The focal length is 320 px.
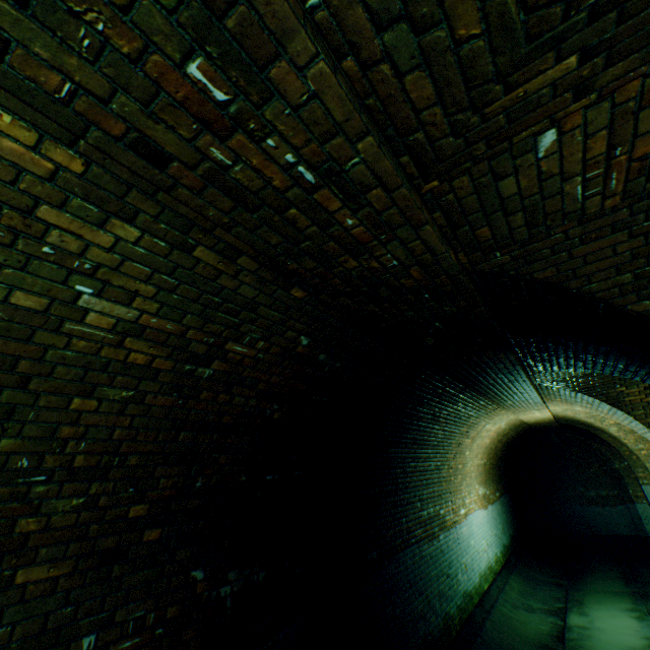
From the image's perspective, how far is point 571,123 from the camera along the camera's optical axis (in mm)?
1363

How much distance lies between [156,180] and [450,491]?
919cm

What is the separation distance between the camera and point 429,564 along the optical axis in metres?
6.20

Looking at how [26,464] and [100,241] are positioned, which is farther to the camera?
[26,464]

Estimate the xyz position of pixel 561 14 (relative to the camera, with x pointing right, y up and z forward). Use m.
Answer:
(0.64, 0.85, 0.89)

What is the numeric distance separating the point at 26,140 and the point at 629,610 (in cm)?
1347

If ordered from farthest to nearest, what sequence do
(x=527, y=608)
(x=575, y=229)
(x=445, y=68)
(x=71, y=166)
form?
(x=527, y=608), (x=575, y=229), (x=71, y=166), (x=445, y=68)

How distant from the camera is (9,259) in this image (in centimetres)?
144

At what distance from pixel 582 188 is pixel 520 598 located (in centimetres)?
1121

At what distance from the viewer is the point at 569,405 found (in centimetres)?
809

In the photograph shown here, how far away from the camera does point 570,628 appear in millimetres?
7508

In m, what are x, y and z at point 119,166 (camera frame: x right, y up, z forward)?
(-0.85, 0.65, 1.34)

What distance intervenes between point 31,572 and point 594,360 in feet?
17.4

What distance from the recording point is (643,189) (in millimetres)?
1748

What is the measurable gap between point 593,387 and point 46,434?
7.70 meters

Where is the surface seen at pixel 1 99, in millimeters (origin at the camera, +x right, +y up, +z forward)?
(-1074, 750, 1079)

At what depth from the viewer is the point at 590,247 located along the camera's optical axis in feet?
6.84

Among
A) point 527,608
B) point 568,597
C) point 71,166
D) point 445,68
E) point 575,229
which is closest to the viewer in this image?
point 445,68

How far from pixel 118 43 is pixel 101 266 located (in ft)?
3.43

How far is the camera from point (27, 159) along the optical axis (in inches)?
48.6

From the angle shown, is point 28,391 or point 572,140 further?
point 28,391

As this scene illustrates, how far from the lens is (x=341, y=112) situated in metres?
1.13

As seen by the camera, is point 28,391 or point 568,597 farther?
point 568,597
